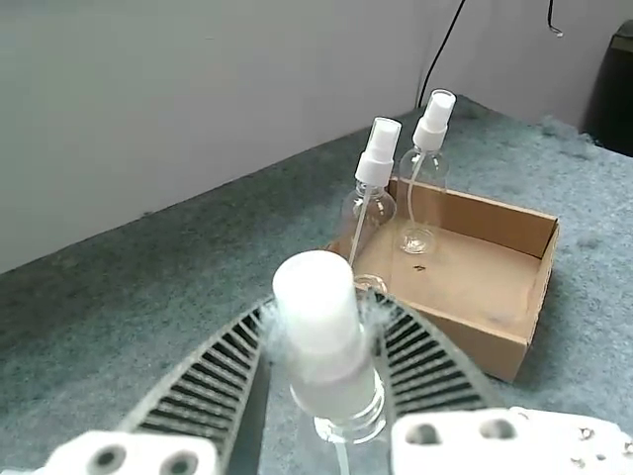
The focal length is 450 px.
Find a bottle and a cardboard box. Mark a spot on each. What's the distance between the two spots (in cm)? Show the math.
Bottle: pixel (422, 163), depth ~ 36.1 cm
Cardboard box: pixel (480, 287), depth ~ 37.8 cm
Gap across the image ~ 11.4 cm
Depth gap = 37.8 - 36.1 = 1.7 cm
Straight-line distance = sqrt(gap across the image**2 + depth gap**2) = sqrt(11.4**2 + 1.7**2) = 11.5 cm
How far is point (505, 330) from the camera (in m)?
0.341
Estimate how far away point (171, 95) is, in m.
0.430
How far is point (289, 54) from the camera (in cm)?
48.8
